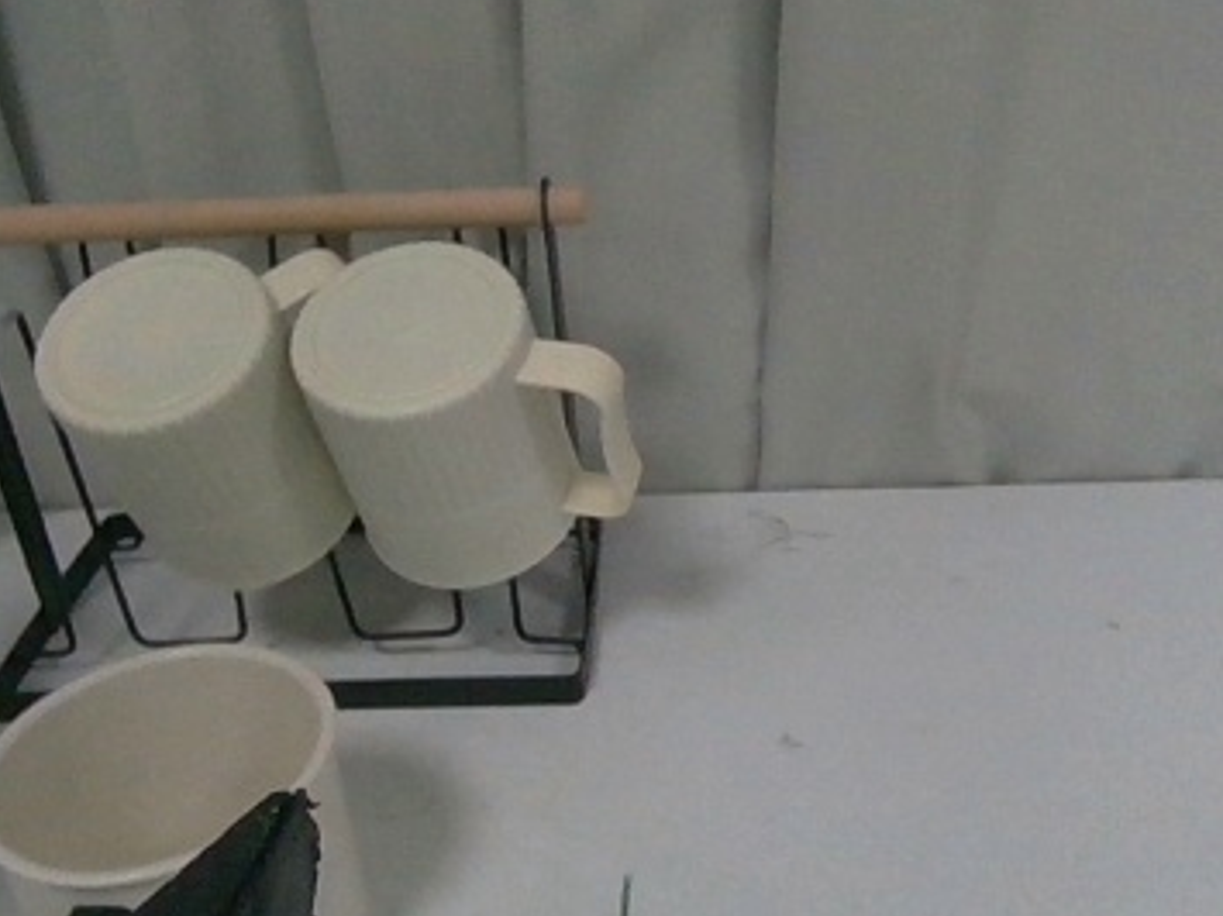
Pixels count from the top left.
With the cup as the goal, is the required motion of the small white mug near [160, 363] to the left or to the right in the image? Right.
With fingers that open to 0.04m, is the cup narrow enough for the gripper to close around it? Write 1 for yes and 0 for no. 0
